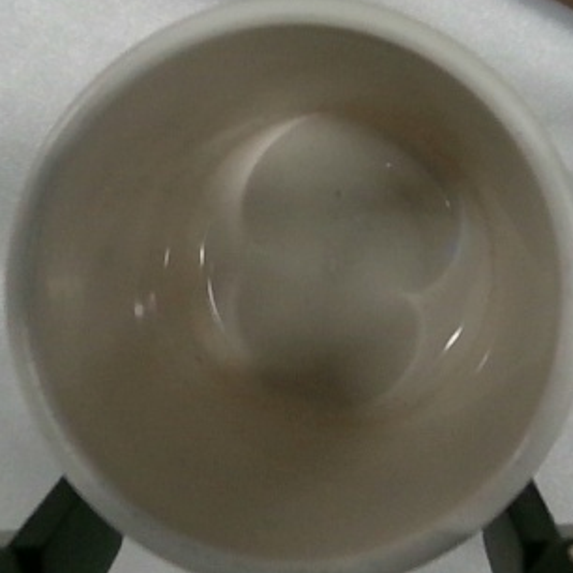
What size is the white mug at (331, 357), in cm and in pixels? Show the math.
Physical size ≈ 10.6 cm
Endpoints: (167, 28), (431, 556)
Size in pixels = √((431 - 167)² + (556 - 28)²) = 590 px
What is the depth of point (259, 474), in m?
0.145
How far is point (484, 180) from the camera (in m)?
0.185
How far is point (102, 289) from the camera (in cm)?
14.7
